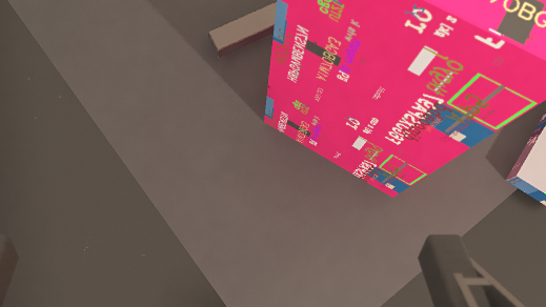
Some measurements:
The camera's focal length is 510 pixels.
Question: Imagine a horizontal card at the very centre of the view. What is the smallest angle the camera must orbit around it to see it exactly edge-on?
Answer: 75°

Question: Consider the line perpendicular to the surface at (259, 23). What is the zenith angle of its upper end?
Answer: 1°

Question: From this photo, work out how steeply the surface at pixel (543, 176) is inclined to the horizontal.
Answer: 0°

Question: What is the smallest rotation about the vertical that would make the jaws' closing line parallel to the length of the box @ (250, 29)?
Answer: 26°

